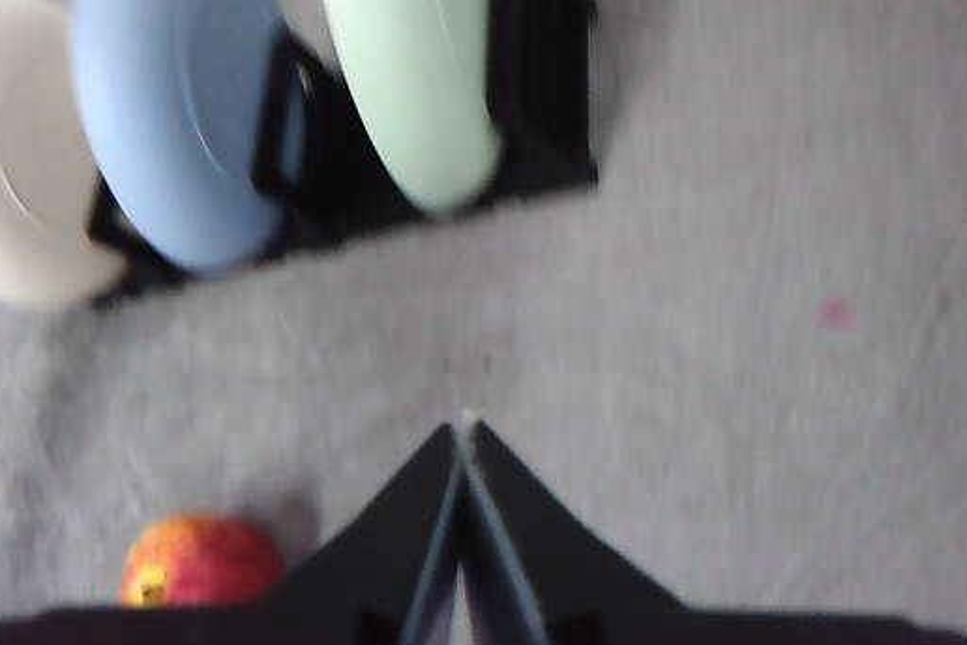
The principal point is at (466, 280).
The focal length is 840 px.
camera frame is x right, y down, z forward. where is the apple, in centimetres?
(-12.9, 13.1, 39.8)
